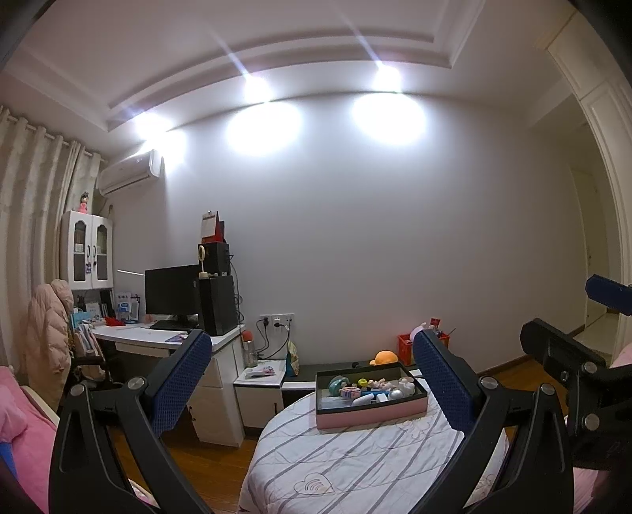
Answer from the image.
What's the as-the-crow-flies distance from the spot at 286,170 to the spot at 283,71 in m?
about 0.81 m
Which is farther away in this picture, the spot at 284,96 or the spot at 113,366?
the spot at 284,96
What distance separates the spot at 286,170 from the camera in m?
about 1.74 m
how far is the spot at 245,179 from the spot at 113,366 in real life
Report lengths in m.
about 1.85 m
i need the depth for the spot at 245,179
Report lengths in m.
about 1.76 m
Range to the spot at 312,301 in m?
about 1.68 m
